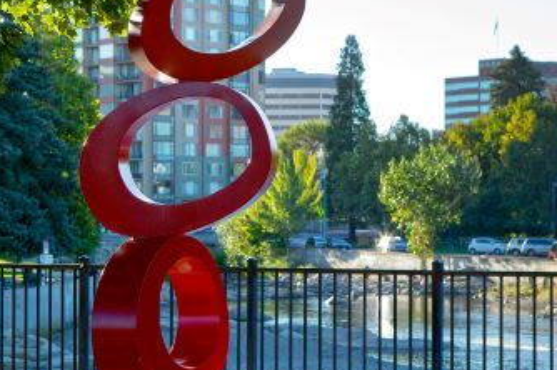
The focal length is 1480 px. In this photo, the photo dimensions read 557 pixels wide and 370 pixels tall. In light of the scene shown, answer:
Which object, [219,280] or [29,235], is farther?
[29,235]

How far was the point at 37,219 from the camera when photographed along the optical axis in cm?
4748

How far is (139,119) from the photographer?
7.70 m

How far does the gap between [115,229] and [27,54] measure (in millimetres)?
40439

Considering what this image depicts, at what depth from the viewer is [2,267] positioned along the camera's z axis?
570 inches

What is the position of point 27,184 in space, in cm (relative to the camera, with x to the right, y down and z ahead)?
(-821, -3, 4803)

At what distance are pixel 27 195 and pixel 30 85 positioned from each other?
11.8 feet

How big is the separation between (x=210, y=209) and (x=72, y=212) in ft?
150

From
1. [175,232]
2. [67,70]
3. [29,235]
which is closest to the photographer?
[175,232]

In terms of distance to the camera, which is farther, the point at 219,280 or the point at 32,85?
the point at 32,85

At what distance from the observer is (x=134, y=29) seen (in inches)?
306

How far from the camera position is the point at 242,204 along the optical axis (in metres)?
7.45

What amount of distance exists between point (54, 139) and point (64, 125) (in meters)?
3.17

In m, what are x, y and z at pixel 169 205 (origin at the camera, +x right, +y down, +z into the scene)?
(-0.55, 0.10, 7.42)

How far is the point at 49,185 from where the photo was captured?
4900cm

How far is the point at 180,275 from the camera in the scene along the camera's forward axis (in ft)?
25.1

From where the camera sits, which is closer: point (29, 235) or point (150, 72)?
point (150, 72)

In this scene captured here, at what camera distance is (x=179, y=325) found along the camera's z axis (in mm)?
7692

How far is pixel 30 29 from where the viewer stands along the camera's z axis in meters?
10.0

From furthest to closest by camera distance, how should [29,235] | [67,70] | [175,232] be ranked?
[67,70] → [29,235] → [175,232]

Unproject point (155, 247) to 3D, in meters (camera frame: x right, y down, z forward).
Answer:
(-0.61, 0.31, 7.38)

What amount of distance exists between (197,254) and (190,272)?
168 mm

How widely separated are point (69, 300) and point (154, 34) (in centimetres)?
3806
